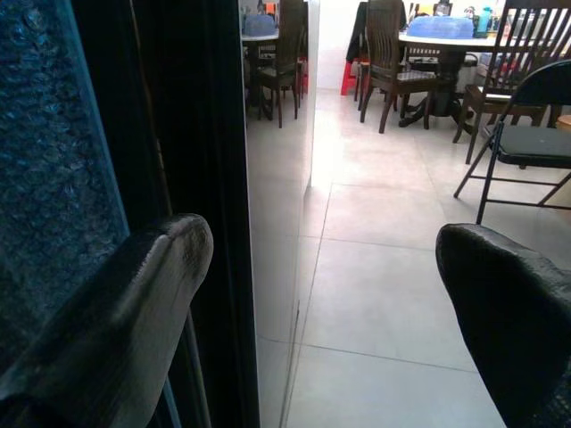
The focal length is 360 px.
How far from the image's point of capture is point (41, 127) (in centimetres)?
19.7

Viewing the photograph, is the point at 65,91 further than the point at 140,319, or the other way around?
the point at 65,91

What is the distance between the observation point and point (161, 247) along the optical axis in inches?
2.96

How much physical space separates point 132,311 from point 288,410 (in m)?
0.931

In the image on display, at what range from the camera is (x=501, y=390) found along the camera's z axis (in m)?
0.074

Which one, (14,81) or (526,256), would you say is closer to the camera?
(526,256)

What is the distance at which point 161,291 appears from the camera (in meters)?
0.069

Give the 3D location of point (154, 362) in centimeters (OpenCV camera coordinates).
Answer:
(-2.4, 2.8, 6.8)

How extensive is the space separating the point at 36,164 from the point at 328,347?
3.073 ft

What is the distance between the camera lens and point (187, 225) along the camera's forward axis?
0.302 ft

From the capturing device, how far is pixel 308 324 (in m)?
1.075

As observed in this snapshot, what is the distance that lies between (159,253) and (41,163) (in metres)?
0.178

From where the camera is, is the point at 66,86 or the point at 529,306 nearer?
the point at 529,306

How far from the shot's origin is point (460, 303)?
0.298ft

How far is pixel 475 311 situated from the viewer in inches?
3.32

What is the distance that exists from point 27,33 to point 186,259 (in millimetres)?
167

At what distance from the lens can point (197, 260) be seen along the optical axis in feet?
0.294

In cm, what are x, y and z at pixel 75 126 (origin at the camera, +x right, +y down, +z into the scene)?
(-11.4, -4.6, 19.7)

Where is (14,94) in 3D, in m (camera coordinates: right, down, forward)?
(-0.140, -0.060, 0.187)

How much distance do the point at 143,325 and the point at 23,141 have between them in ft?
0.624

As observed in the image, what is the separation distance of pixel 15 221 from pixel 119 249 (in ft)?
0.648
